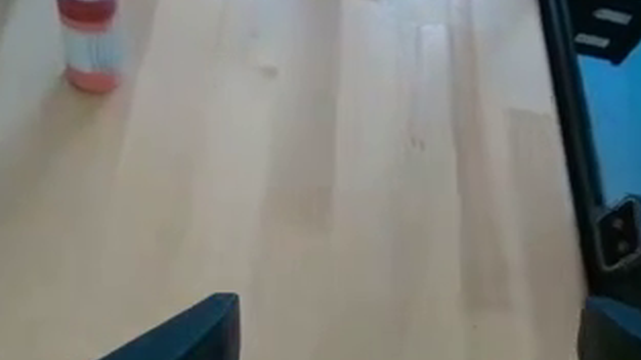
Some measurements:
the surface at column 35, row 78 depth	450 mm
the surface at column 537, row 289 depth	451 mm
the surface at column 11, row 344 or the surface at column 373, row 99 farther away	The surface at column 373, row 99
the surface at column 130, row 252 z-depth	399 mm
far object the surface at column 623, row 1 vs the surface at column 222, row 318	The surface at column 623, row 1
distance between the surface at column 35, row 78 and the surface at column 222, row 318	405 mm
